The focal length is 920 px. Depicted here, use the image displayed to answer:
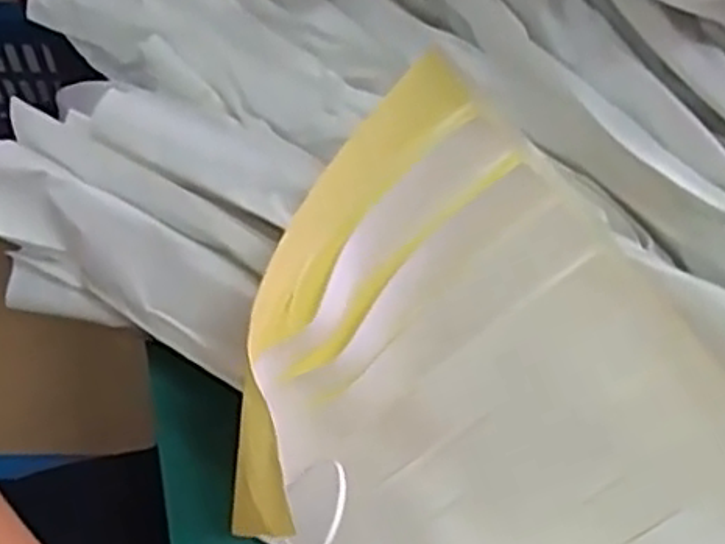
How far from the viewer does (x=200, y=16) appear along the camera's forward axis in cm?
46.1

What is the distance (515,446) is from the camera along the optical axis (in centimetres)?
34.9

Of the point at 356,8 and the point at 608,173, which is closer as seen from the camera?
the point at 608,173

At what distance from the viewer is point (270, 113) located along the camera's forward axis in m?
0.43

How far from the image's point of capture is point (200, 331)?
1.261ft

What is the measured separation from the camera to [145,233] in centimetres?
39.2

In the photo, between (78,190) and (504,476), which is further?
(78,190)

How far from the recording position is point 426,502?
35.9 cm

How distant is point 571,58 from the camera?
0.40 m

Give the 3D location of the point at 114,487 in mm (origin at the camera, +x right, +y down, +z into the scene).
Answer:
(-141, 122, 517)

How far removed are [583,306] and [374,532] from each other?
12.0 cm

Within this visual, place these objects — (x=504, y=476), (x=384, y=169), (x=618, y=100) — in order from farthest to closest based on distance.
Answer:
(x=618, y=100) > (x=504, y=476) > (x=384, y=169)

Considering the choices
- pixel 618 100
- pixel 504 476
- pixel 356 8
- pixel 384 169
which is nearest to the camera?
pixel 384 169

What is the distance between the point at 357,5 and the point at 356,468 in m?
0.23

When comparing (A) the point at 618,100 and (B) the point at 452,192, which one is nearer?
(B) the point at 452,192

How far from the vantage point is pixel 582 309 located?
0.33m

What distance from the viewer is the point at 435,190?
32.2 cm

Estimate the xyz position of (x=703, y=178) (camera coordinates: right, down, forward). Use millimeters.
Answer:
(134, -37, 371)

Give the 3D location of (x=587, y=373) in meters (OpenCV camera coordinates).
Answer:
(0.080, 0.036, 0.338)

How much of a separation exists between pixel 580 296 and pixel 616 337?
19 mm

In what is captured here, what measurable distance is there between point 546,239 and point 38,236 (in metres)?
0.23

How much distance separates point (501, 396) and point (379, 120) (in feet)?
0.37

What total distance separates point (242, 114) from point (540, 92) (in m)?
0.14
